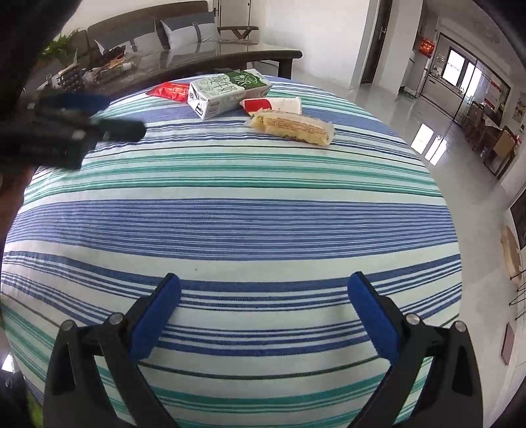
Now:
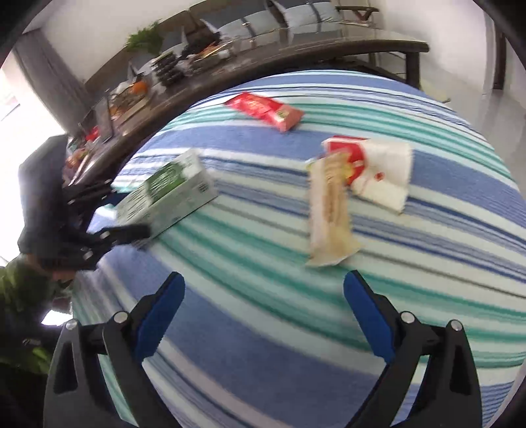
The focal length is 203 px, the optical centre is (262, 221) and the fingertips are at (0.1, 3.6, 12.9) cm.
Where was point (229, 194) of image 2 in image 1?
[176, 139]
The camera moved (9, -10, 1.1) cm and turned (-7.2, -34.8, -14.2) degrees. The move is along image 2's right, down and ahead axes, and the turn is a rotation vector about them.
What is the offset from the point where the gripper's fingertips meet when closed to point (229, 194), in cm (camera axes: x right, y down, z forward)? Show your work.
Match in image 1: (176, 139)
Lens distortion: too large to triangulate
Depth by eye ≈ 19.4 cm
Right of the camera = (x - centre x) · depth / focal length = (229 - 262) · 19.4 / 203 = -3.2 cm
Down from the camera = (y - centre y) · depth / focal length = (194 - 221) · 19.4 / 203 = -2.6 cm
From the fingertips = (right, down, depth) - fingertips = (-3.2, -2.6, 19.4) - (0.1, 3.6, 12.9) = (-3.3, -6.2, 6.5) cm
Is that point where the fingertips would close? no
